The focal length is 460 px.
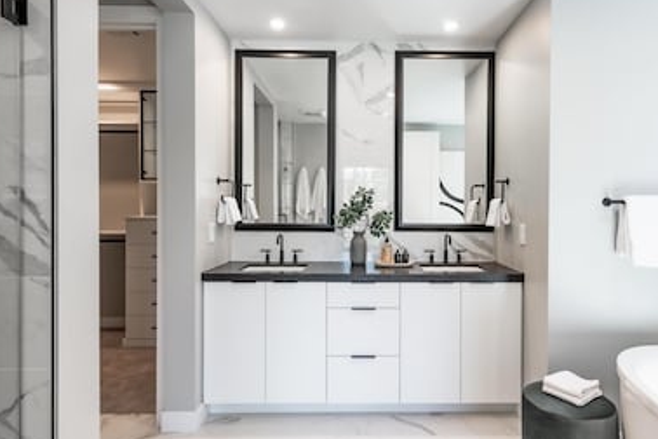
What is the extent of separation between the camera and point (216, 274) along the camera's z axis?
290cm

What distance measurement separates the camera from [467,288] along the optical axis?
2.77m

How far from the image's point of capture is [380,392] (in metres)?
2.84

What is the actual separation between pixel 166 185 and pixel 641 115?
2604mm

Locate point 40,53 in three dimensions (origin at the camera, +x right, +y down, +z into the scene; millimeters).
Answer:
(-911, -535, 1551)

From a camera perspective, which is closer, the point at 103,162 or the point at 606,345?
the point at 606,345

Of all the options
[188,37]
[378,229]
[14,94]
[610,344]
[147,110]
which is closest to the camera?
[14,94]

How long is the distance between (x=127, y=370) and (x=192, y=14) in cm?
278

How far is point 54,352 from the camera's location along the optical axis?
1.60 meters

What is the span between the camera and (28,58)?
155cm

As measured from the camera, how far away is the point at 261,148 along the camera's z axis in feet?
11.3

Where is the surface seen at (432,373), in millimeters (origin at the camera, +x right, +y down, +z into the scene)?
(645, 938, 2814)

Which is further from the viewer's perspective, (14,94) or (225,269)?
(225,269)

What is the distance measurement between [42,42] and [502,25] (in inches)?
101

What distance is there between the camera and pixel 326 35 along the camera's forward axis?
10.7 ft

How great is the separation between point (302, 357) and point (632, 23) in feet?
8.54

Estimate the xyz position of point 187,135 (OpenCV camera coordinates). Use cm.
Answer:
(-80, -49, 273)

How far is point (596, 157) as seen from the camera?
2258 millimetres

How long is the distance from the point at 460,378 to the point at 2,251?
238 cm

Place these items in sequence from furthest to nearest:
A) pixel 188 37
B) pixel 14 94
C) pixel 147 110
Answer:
pixel 147 110
pixel 188 37
pixel 14 94

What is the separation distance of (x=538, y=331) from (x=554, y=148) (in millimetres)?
993

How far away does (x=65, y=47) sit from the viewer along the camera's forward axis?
1599mm

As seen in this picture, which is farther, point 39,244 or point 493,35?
point 493,35
